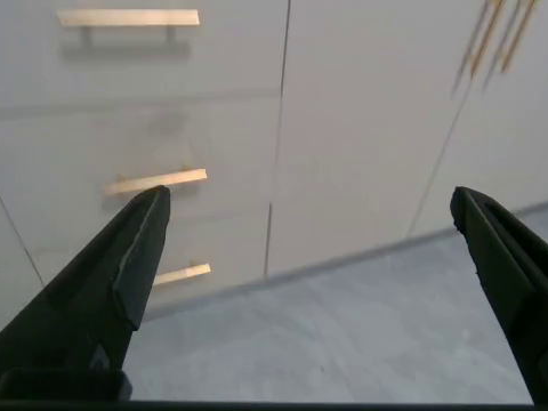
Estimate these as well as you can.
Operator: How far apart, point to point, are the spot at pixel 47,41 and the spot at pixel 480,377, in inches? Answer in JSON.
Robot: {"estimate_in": 39.0}
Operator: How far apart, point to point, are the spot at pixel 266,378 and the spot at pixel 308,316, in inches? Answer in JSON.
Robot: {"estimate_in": 7.0}
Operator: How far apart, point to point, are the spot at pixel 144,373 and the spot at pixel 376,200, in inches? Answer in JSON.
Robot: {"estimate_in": 25.0}
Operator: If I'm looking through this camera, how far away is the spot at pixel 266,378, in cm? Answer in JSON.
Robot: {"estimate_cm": 76.6}
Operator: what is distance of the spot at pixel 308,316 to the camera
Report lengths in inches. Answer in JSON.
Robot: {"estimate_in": 34.8}
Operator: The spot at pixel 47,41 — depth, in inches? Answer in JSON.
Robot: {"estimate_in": 17.3}
